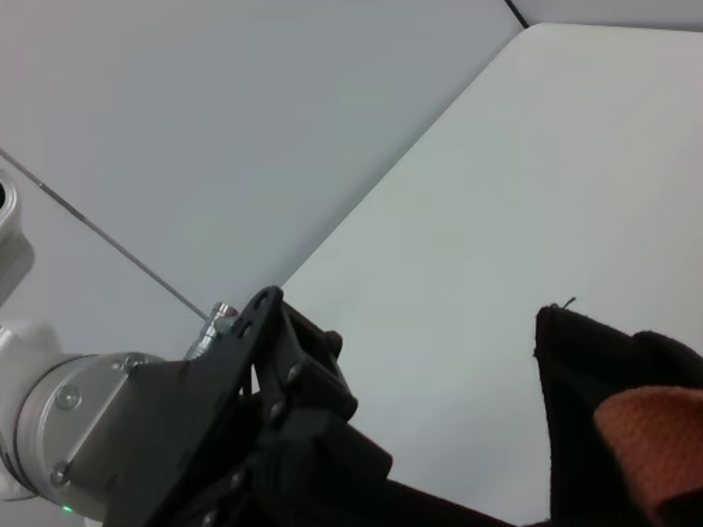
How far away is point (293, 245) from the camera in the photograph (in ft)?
2.582

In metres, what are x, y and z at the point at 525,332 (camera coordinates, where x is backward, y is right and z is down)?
(-0.520, 0.106, 0.042)

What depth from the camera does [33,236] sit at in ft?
2.280

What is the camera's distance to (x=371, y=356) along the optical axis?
613 mm

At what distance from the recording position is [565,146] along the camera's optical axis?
621 millimetres

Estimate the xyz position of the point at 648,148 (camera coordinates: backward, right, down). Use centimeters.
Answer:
(-55.6, 19.4, -7.5)

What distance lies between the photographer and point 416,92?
79.0 centimetres

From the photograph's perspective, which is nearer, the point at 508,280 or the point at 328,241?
the point at 508,280

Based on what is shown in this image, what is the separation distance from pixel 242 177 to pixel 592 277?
348 mm

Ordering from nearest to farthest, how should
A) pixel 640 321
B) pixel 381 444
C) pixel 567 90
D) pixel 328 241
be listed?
pixel 640 321 → pixel 381 444 → pixel 567 90 → pixel 328 241

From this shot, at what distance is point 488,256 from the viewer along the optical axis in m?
0.596

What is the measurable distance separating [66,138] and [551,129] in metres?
0.382

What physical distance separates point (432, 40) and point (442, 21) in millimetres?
19

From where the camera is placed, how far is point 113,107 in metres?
0.688

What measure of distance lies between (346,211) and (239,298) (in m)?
0.128

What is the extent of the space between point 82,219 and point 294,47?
0.760ft

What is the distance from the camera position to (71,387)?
11.66 inches

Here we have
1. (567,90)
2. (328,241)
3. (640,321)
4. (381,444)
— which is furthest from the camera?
(328,241)

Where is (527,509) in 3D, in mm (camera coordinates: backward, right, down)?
(-435, 89, 124)

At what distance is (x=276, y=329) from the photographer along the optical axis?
0.795ft

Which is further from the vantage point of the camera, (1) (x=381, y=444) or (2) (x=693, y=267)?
(1) (x=381, y=444)

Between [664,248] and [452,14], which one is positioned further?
[452,14]

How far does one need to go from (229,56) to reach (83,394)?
0.471 metres
